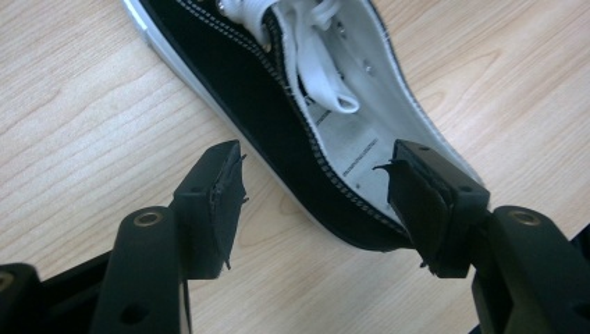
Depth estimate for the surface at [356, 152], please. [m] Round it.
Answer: 0.18 m.
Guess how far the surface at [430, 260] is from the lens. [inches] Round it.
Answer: About 3 in from the camera.
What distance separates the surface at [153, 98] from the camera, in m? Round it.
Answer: Estimated at 0.17 m.
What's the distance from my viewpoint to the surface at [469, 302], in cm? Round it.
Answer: I'd say 19 cm.
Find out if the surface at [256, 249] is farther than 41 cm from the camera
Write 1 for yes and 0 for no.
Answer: 0
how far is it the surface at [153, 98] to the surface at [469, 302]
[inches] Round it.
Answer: Around 9 in, point to point.
